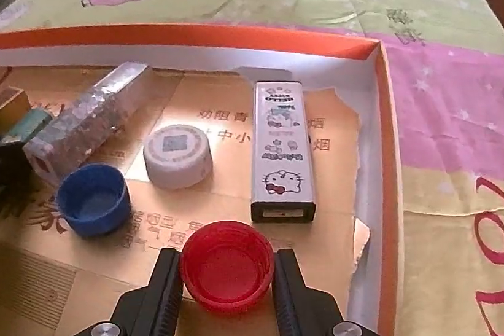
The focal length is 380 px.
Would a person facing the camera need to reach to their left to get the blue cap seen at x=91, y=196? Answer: no
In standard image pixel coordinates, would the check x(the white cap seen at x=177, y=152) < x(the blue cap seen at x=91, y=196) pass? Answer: no
